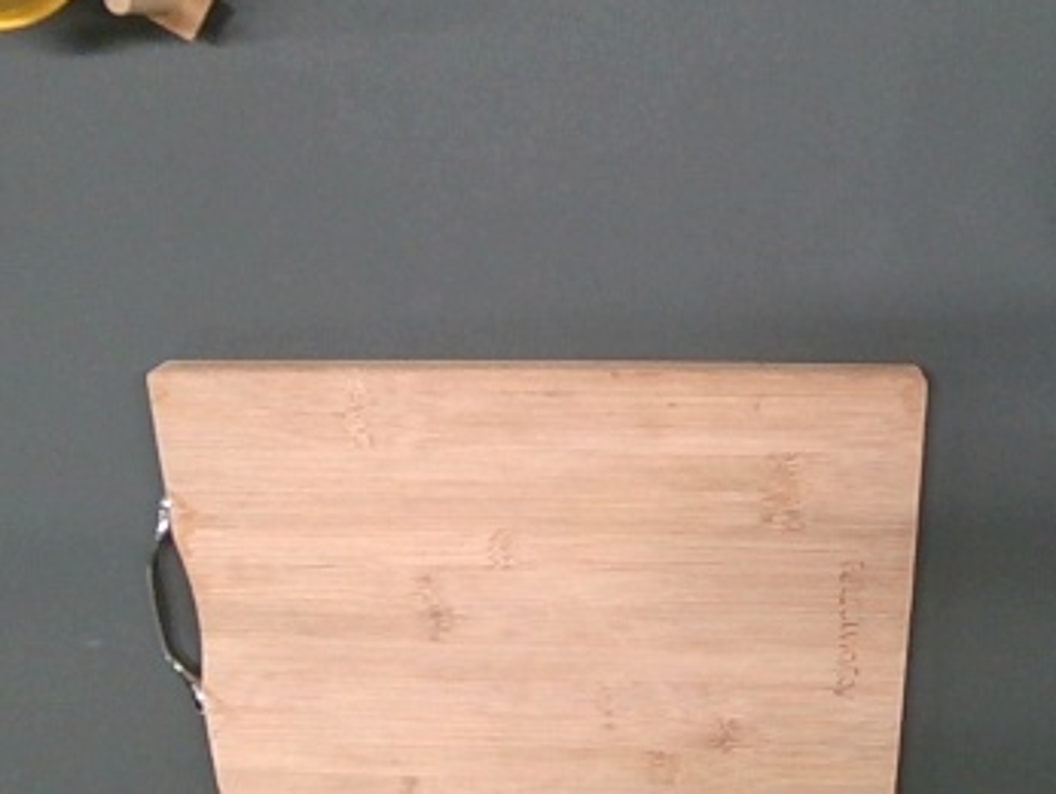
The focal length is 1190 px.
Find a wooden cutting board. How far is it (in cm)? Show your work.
Pixel: (517, 603)
Opposite edges: (196, 596), (907, 607)
Span in the image = sqrt((907 - 196)**2 + (607 - 596)**2) = 711 px
Actual span ~ 32.2 cm
Distance from the camera = focal length * actual span / span in the image = 1190 * 32.2 / 711 = 53.9 cm
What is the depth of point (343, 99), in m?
0.472
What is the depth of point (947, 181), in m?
0.468
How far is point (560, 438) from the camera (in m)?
0.502
